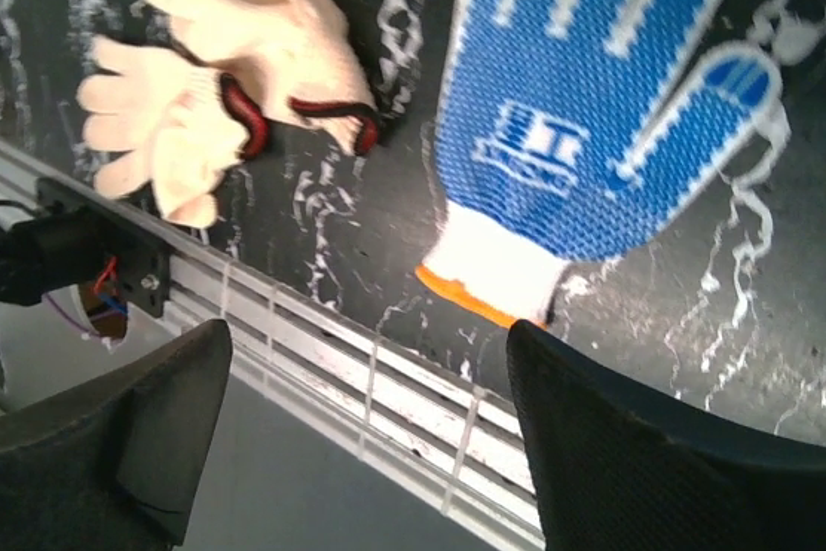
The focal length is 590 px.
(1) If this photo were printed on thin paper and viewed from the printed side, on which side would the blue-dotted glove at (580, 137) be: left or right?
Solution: right
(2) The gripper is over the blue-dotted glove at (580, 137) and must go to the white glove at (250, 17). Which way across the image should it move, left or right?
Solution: left
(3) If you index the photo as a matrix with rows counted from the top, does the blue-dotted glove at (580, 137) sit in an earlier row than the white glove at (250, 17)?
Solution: no
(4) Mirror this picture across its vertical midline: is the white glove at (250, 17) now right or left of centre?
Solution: right
